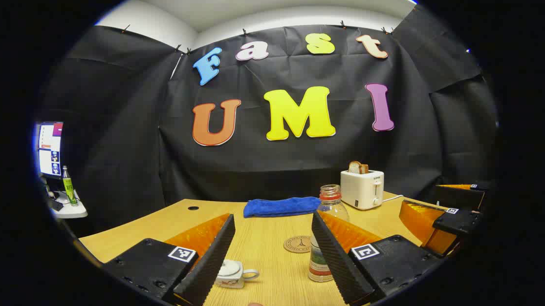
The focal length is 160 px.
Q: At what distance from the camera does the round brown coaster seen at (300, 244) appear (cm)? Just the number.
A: 32.5
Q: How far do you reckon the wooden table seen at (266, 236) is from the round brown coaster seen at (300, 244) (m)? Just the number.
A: 0.109
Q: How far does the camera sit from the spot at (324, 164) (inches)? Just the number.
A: 27.2
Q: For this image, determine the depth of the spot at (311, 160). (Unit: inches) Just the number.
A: 27.6
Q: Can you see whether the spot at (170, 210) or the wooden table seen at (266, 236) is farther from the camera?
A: spot at (170, 210)
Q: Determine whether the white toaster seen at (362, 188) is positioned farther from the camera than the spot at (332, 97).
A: no
